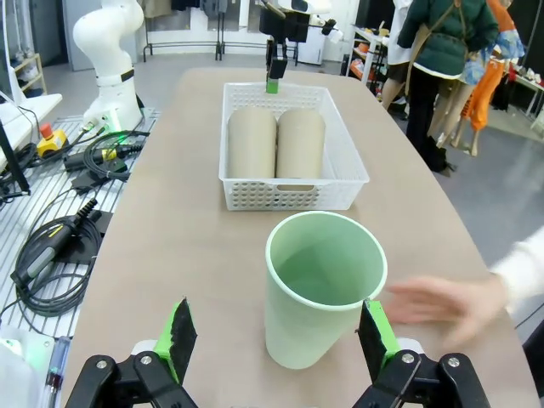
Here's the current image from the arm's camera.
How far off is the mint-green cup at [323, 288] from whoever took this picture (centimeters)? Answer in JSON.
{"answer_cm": 26.8}
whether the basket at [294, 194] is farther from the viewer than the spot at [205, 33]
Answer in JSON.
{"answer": false}
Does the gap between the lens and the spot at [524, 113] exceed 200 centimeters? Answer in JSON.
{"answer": true}
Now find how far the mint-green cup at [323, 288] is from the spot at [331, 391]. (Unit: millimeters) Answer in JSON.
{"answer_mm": 122}
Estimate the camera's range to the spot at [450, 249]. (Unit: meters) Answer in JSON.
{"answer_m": 0.443}
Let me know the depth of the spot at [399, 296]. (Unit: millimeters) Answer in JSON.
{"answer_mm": 342}
